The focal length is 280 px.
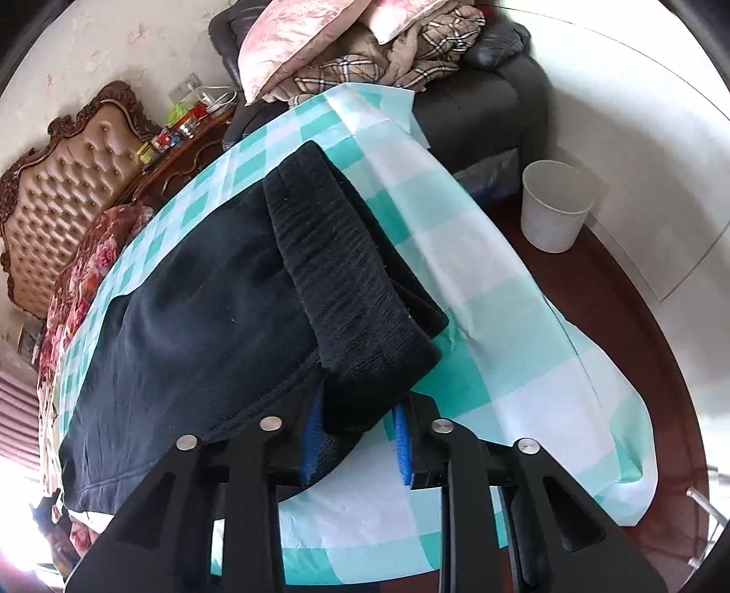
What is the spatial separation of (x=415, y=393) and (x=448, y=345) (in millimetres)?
51

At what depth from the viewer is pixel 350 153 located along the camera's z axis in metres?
0.25

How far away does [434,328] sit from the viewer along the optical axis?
0.14 metres

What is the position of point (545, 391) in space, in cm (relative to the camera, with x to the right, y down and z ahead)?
(8.7, 4.3, 11.3)

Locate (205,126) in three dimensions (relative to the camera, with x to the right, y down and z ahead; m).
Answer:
(-0.618, -0.678, 0.785)

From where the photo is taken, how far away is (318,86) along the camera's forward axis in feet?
1.59

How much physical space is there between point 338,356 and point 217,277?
13.6 centimetres

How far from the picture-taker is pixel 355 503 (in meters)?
0.12

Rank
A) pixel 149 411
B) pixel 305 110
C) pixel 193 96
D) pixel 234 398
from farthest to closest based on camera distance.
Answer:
1. pixel 193 96
2. pixel 305 110
3. pixel 149 411
4. pixel 234 398

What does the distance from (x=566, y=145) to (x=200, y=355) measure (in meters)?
1.00

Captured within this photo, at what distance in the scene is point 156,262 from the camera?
34.2cm

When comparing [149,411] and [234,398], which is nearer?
[234,398]

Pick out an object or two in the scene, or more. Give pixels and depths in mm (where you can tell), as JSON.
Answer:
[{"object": "tufted tan leather headboard", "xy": [68, 196]}, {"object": "teal-and-white checked glossy sheet", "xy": [492, 319], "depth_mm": 140}, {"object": "black soft-knit pants", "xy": [196, 319], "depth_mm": 189}]

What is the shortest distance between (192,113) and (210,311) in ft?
3.95

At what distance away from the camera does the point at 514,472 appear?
61 millimetres

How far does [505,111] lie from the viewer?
518mm

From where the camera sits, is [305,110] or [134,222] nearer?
[305,110]

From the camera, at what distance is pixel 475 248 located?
16.1 centimetres
